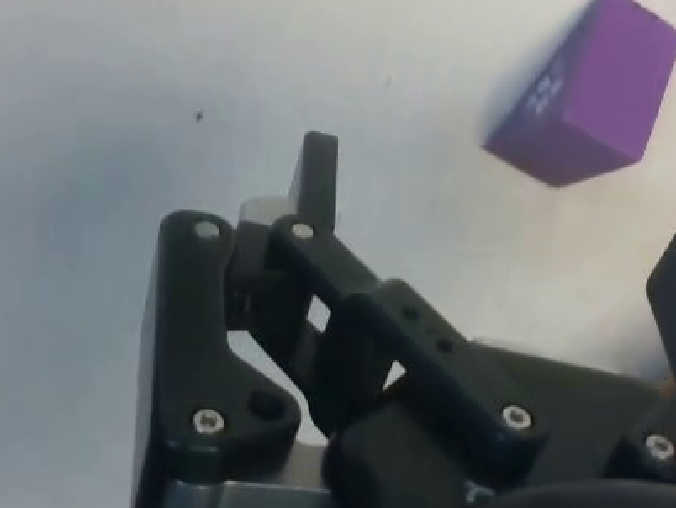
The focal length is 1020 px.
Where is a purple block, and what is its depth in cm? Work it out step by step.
Pixel: (582, 123)
Opposite edges: (541, 179), (662, 19)
Size in the image = sqrt((662 - 541)**2 + (179 - 19)**2) = 201 px
Real size ~ 5.7 cm
Distance = focal length * real size / size in the image = 1020 * 5.7 / 201 = 28.9 cm
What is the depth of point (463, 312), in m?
0.360
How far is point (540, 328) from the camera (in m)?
0.365
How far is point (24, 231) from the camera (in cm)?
34.0
